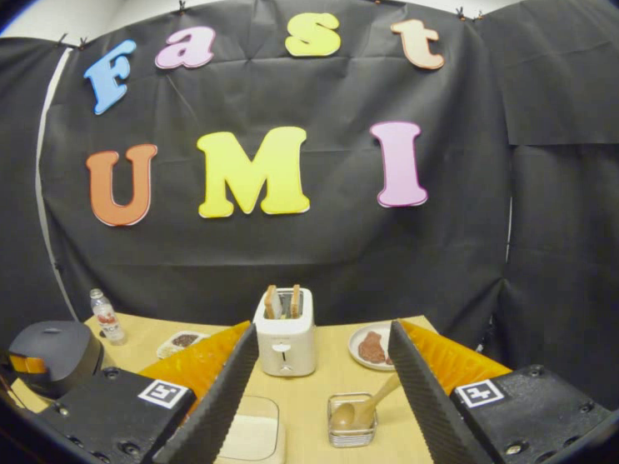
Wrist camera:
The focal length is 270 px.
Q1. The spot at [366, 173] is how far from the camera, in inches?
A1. 32.2in

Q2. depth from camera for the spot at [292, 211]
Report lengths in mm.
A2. 837mm

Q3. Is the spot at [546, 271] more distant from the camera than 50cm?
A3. Yes

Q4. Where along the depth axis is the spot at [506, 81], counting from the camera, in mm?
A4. 693mm

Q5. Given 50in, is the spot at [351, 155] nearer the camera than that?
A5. Yes

